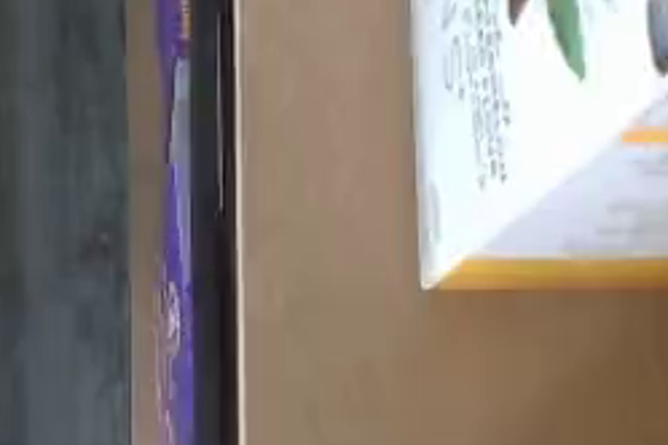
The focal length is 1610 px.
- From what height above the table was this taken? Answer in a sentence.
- The camera is 0.253 m above the table.
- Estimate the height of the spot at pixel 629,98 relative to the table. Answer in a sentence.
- Measured up from the table, the spot at pixel 629,98 is at 0.104 m.
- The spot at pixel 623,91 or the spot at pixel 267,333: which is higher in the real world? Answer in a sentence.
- Of the spot at pixel 623,91 and the spot at pixel 267,333, the spot at pixel 623,91 is higher.
